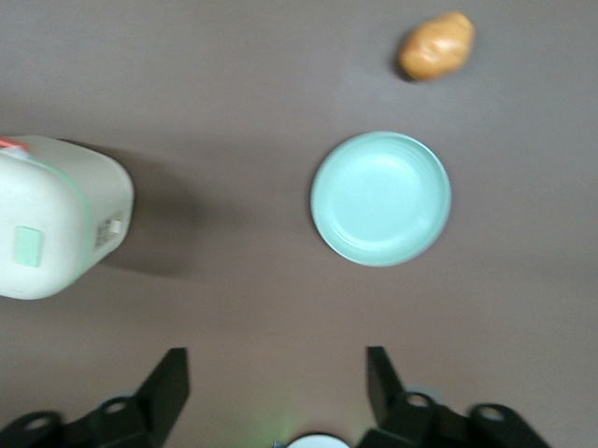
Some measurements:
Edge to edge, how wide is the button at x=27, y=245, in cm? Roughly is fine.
I'd put it at 3 cm.
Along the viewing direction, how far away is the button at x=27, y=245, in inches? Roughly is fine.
Roughly 15 in from the viewpoint.
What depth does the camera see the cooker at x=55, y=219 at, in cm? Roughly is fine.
About 38 cm.
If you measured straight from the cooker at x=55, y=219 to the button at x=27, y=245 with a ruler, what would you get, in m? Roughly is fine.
Just about 0.04 m.
